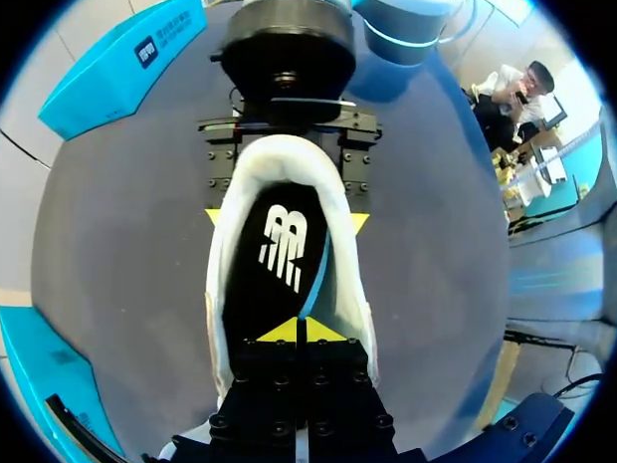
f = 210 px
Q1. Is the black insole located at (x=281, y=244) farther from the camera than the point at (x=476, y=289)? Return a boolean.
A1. false

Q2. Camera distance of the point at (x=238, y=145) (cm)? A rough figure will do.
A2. 15 cm

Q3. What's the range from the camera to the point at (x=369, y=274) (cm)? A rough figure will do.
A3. 20 cm

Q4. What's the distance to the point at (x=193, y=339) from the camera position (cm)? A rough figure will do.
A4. 17 cm

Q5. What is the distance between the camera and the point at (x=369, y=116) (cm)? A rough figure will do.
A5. 13 cm

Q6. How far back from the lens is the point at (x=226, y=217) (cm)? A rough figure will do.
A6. 11 cm

